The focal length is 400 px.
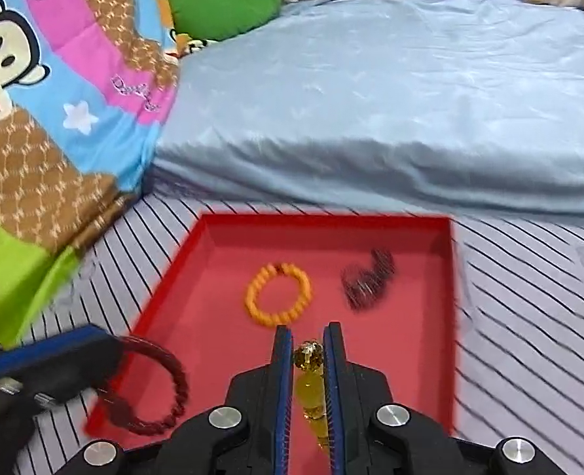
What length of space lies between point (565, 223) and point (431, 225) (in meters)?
0.236

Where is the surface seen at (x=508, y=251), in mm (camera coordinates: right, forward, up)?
(203, 344, -13)

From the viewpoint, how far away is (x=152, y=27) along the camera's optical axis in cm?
77.0

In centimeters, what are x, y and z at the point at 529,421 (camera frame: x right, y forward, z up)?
(16.5, 22.6, -12.9)

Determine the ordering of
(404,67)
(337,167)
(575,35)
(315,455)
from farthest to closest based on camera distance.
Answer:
(575,35), (404,67), (337,167), (315,455)

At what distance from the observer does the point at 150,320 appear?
0.323m

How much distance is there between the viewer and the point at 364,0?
1010mm

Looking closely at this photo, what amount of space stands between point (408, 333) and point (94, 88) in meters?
0.602

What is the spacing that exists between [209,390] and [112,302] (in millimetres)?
167

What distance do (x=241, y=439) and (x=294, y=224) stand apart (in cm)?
30.9

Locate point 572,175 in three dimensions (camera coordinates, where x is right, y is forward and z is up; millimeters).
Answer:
(331, 393, 74)

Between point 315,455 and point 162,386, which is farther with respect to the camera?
point 162,386

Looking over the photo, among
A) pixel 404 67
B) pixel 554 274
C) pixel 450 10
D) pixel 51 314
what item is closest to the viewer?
pixel 554 274

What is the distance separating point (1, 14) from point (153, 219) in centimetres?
44.3

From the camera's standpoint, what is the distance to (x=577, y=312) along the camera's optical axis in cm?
27.8

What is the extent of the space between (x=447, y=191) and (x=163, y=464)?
47.0 cm

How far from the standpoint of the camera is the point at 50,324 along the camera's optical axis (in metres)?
0.392

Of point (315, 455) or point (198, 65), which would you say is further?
point (198, 65)

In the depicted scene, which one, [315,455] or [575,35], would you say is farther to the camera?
[575,35]

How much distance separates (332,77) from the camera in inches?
25.06

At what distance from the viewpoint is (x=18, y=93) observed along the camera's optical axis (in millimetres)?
473

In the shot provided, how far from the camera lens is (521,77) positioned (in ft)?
1.816

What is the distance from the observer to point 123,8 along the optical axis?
2.201 feet
